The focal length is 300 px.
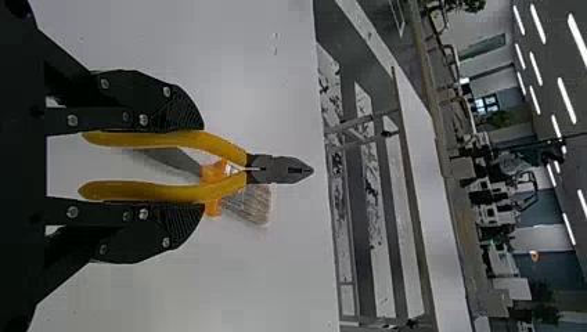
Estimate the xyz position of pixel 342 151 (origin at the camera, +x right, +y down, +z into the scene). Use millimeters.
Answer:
(282, -84, 1910)

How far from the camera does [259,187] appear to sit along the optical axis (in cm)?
38.7

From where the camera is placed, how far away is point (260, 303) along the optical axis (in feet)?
1.194

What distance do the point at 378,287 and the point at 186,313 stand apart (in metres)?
2.435

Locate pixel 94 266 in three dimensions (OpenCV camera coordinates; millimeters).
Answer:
(-159, 79, 232)

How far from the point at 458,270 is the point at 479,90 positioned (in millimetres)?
11706

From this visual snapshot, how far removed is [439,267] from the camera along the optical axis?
1123 millimetres

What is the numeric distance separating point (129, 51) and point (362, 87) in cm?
306.3

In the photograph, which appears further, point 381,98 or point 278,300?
point 381,98

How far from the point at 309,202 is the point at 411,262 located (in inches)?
124.29

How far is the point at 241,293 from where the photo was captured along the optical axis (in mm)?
342

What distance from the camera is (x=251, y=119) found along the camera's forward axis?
42.7 centimetres

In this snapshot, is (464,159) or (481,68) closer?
(464,159)

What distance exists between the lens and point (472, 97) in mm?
10958

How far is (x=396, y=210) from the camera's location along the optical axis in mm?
3214

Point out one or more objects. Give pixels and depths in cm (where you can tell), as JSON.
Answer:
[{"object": "paintbrush", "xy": [249, 199], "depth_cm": 36.5}, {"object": "pliers", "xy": [280, 170]}]

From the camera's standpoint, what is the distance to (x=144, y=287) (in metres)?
0.259

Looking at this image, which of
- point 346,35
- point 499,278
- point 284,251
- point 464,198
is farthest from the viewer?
point 499,278
